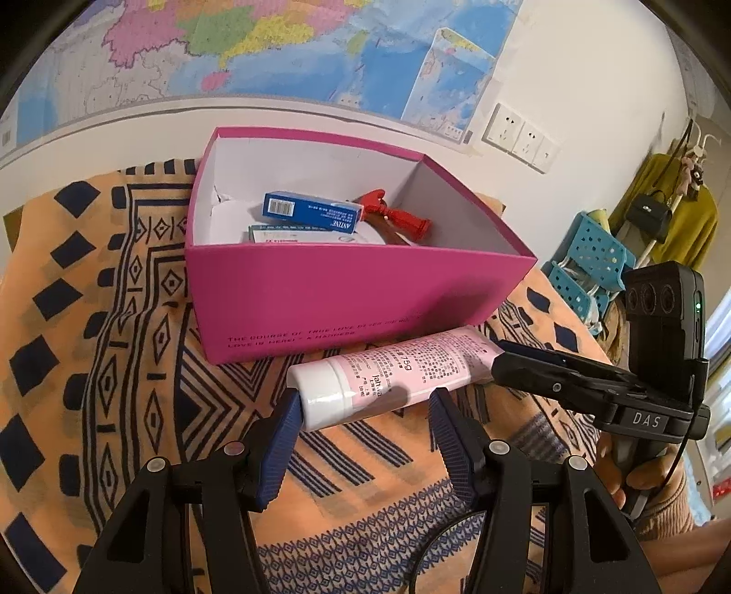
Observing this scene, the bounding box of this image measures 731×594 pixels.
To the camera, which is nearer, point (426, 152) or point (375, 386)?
point (375, 386)

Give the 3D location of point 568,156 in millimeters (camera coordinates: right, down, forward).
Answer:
(523, -428, 494)

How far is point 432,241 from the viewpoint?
37.7 cm

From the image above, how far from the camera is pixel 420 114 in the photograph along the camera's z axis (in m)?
0.350

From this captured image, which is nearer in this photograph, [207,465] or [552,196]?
[207,465]

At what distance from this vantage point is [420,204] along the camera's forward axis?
15.25 inches

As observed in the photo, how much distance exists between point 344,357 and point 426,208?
1.038 ft

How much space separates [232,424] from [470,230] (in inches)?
12.56

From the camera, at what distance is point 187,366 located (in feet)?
0.575

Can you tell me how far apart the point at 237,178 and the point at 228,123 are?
8.6 cm

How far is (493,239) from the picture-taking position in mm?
286

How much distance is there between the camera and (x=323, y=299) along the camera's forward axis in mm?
172

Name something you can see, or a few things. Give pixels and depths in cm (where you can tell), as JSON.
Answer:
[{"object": "pink box", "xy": [347, 293], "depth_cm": 17.6}, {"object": "patterned cloth", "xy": [114, 320]}]

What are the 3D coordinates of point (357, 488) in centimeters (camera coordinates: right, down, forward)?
(-0.6, 10.7, 15.9)

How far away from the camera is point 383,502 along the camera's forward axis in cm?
15.6

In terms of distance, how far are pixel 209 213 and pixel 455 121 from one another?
0.410 meters

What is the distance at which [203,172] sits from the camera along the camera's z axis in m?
0.168

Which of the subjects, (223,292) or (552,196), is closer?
(223,292)
